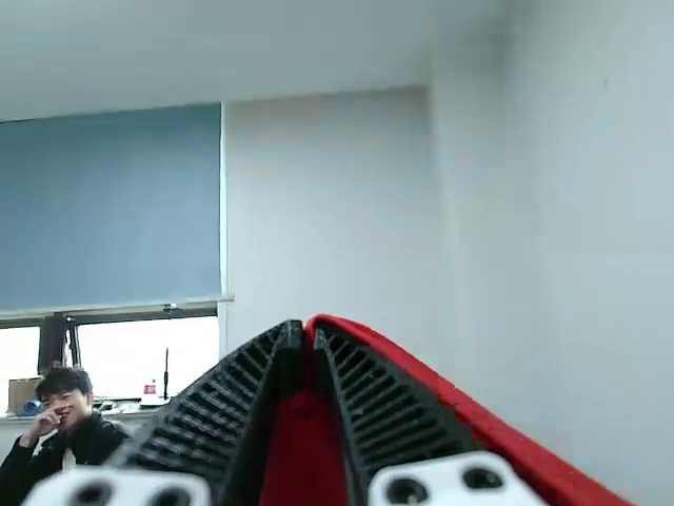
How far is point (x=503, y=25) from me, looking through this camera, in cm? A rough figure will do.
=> 214 cm
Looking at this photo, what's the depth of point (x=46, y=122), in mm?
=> 2843 mm
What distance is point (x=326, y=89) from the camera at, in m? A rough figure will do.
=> 2.53 m
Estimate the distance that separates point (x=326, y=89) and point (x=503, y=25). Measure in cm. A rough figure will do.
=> 89 cm
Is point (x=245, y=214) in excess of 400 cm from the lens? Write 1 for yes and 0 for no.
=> 0
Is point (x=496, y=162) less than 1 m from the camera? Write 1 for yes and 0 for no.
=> 0
